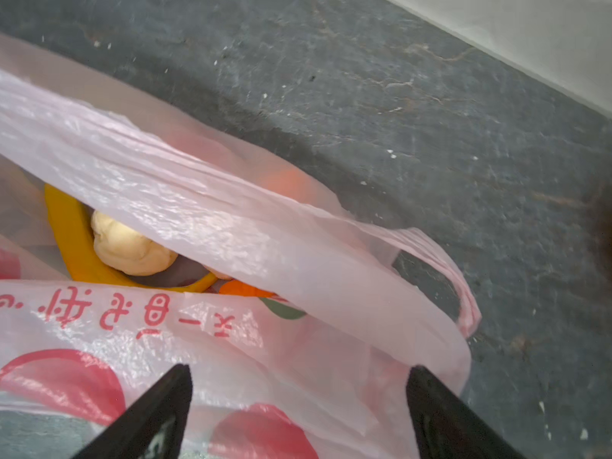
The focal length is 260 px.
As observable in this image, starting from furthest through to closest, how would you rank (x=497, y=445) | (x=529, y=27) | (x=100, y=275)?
1. (x=529, y=27)
2. (x=100, y=275)
3. (x=497, y=445)

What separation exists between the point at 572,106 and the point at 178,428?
21.51 inches

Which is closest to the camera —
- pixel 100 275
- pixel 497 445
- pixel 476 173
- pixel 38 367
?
pixel 497 445

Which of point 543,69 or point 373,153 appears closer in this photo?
point 373,153

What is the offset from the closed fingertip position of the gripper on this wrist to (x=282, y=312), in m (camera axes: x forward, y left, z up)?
(0.058, 0.012, 0.005)

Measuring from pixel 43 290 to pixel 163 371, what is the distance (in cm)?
7.2

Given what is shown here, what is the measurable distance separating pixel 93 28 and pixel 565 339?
2.087ft

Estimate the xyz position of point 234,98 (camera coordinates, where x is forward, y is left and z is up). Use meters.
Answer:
(0.304, 0.085, 0.146)

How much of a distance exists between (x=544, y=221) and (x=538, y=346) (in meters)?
0.14

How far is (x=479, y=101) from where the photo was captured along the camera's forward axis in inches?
13.77

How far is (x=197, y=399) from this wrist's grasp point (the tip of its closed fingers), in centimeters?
7.3

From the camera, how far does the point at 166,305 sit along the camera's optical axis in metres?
0.14

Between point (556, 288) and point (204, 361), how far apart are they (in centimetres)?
37.5

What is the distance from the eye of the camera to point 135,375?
0.13 meters

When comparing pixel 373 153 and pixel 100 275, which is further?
pixel 373 153

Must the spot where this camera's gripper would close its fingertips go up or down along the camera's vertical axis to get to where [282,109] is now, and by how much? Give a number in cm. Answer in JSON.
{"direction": "up", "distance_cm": 18.6}

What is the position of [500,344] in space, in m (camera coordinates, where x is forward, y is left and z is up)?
(0.274, -0.205, -0.113)

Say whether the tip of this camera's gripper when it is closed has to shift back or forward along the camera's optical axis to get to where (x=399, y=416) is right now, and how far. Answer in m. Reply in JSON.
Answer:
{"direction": "forward", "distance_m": 0.056}

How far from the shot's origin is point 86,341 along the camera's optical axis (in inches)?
4.89

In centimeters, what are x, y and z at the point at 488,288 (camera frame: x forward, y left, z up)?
(28.7, -20.1, -6.1)

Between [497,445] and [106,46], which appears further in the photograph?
[106,46]

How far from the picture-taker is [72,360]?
4.77 inches

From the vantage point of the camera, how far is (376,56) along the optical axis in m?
0.35

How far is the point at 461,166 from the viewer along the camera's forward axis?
0.32m

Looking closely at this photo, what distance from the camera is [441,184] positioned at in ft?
1.02

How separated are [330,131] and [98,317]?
0.27m

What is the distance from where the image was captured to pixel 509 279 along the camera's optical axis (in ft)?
0.96
